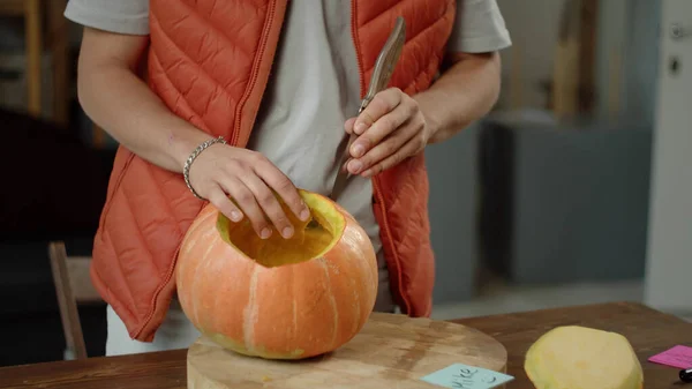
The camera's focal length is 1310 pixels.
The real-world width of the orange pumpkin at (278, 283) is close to 0.8 ft.
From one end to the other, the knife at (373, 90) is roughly 0.9 ft.
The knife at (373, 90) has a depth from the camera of 5.7 ft.
